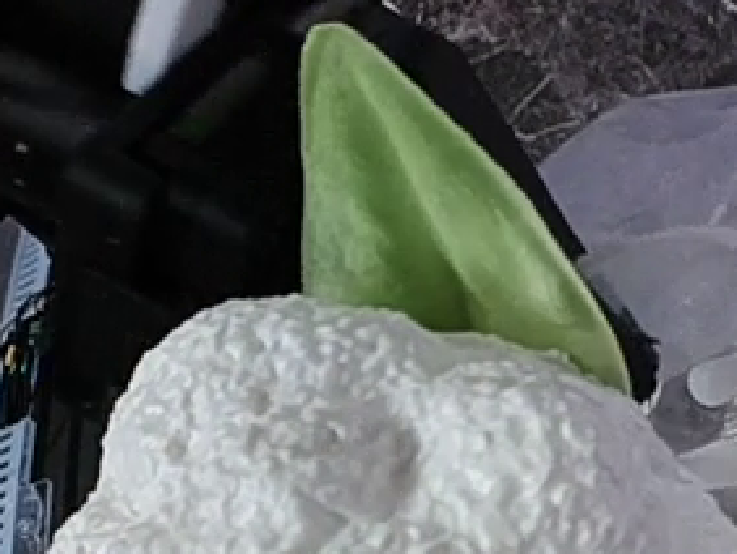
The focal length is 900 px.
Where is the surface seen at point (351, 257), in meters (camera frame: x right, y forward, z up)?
(-0.002, 0.117, 0.003)

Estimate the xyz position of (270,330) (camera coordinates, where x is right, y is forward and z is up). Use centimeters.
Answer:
(-1.0, 9.4, -0.6)

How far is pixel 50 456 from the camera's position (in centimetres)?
51.3

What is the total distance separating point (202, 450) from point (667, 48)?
0.46 meters

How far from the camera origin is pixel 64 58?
0.15 m

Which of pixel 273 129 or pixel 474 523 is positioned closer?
pixel 474 523

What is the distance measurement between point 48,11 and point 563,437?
0.12 meters

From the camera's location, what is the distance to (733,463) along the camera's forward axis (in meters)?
0.28

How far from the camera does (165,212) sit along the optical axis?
0.12 metres

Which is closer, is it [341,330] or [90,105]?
[341,330]

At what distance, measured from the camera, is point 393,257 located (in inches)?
4.61

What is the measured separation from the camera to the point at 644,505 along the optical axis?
8.0 cm

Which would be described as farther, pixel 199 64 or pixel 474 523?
pixel 199 64

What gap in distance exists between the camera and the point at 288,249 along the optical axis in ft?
0.43

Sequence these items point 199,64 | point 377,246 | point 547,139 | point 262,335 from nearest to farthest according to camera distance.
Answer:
1. point 262,335
2. point 377,246
3. point 199,64
4. point 547,139

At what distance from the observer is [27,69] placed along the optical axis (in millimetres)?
143

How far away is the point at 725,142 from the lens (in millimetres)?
410

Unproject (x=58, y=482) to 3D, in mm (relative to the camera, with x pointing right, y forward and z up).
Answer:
(-183, 496, -116)

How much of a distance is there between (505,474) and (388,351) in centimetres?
2.0

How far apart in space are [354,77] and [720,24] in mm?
420

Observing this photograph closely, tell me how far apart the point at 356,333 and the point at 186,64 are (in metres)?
0.06

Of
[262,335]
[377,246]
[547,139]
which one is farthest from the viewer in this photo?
[547,139]
